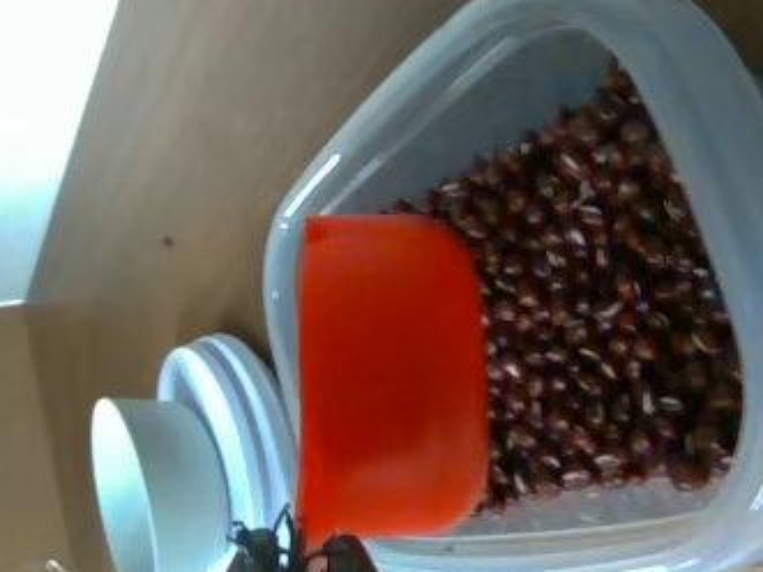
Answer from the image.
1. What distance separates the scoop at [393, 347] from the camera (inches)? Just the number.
4.5
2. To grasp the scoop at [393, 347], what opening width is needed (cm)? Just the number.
2.9
